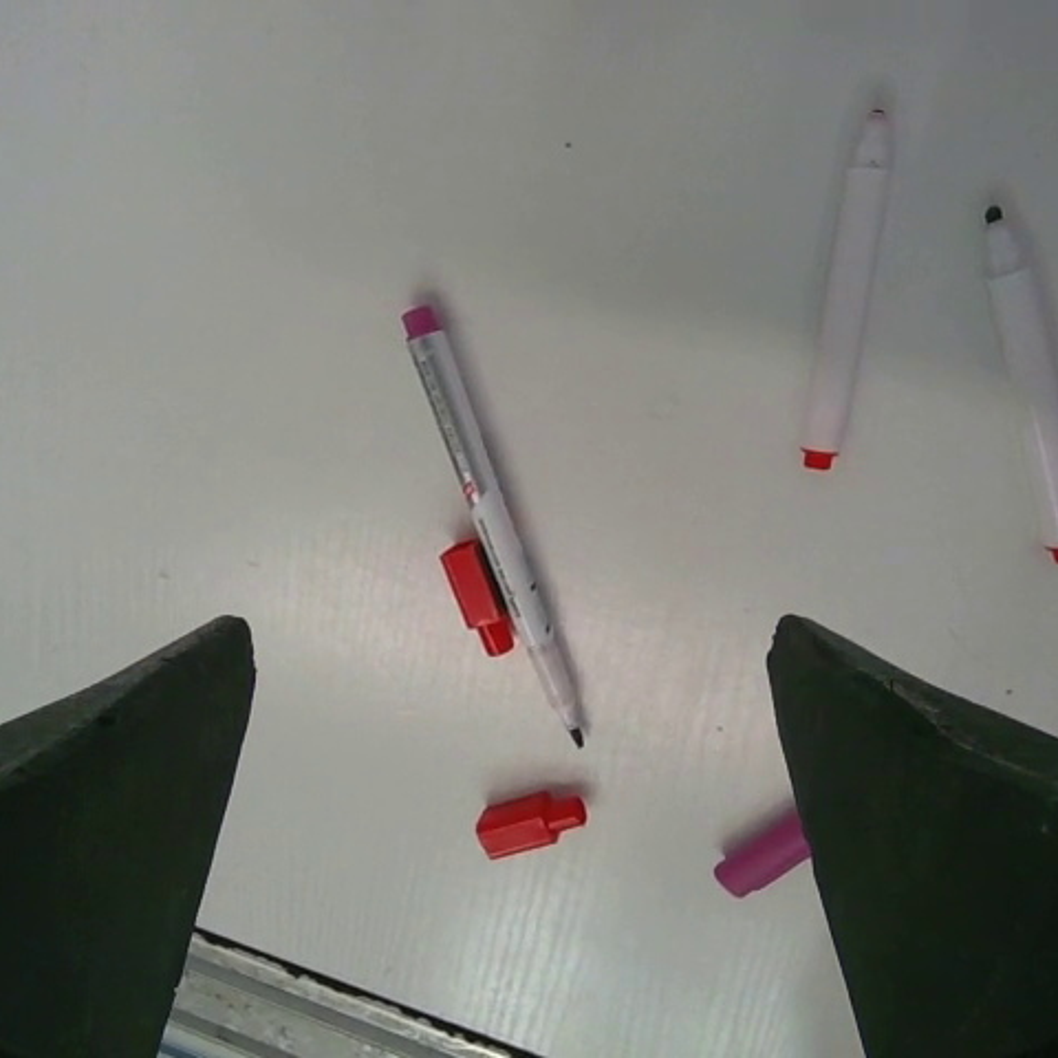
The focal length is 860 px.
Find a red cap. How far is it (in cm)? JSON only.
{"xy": [525, 825], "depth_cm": 26.4}
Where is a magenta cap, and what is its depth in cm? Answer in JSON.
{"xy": [774, 849], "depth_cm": 25.0}
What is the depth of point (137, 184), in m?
0.254
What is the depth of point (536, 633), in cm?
25.0
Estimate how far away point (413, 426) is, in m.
0.251
